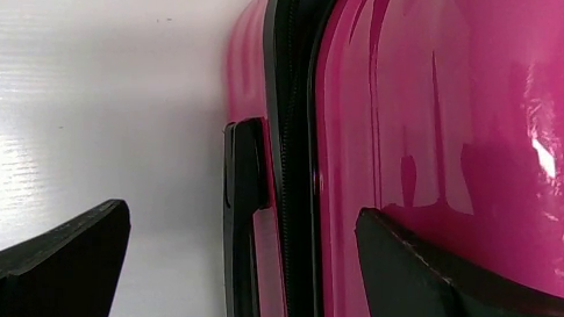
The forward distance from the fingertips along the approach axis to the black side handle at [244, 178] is 6 cm.
